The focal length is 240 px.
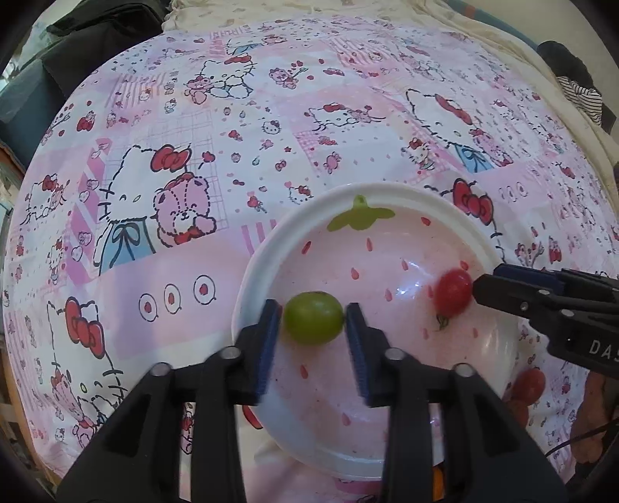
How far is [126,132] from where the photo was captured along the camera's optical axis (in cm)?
17.5

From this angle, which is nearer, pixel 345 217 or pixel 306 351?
pixel 306 351

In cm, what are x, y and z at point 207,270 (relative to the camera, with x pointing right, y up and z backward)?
(-6.3, -1.4, -13.5)

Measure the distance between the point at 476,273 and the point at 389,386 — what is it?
0.459 ft

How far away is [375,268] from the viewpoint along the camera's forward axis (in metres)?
0.163

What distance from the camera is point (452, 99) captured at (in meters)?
0.235

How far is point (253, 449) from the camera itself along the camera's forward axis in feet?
0.333

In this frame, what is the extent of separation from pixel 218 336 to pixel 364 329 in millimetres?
85

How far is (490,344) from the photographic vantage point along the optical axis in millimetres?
131

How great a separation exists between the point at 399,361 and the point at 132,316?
15.3cm

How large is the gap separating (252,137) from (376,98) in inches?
5.88

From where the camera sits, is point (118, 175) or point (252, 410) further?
point (118, 175)

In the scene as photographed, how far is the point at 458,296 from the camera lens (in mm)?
136

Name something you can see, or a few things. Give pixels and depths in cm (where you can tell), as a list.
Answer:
- red cherry tomato (452, 292): 13.7 cm
- pink strawberry-print plate (387, 193): 16.1 cm
- green grape (312, 318): 11.0 cm
- striped cloth (580, 96)

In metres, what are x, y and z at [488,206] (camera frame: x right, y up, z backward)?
(0.156, 0.037, -0.165)

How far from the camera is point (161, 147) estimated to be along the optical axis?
17.6 cm

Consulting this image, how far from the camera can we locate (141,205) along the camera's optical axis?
141 millimetres

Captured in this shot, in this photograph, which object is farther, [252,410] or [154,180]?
[154,180]
